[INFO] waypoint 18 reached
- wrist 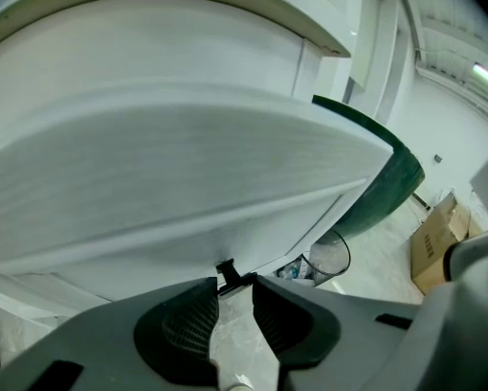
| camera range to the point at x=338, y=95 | 83.2 centimetres |
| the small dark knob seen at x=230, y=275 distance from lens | 9.6 centimetres |
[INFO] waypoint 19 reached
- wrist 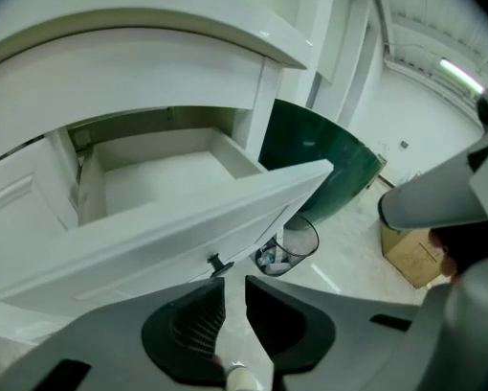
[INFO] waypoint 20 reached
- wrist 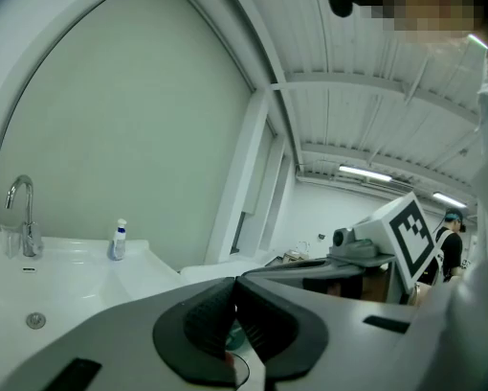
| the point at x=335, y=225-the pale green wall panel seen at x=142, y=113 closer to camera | The pale green wall panel seen at x=142, y=113 |
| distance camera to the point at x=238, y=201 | 135.5 centimetres |
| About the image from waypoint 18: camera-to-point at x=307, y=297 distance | 5.8 centimetres |
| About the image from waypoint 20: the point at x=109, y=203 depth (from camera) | 51.4 centimetres |
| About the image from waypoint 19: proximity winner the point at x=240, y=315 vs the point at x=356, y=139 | The point at x=356, y=139 |
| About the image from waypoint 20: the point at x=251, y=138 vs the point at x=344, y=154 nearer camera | The point at x=251, y=138 |
